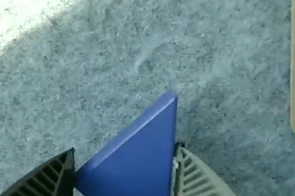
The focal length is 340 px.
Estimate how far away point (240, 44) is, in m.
0.142
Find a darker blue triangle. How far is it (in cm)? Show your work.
Position in the image: (136, 176)
Endpoints: (79, 169), (170, 176)
Size in pixels = √((170 - 79)² + (176 - 169)²) = 91 px
Real size ≈ 3.4 cm
Distance = focal length × real size / size in pixels = 340 × 3.4 / 91 = 12.7 cm
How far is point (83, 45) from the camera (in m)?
0.146
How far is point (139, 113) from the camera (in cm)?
15.6
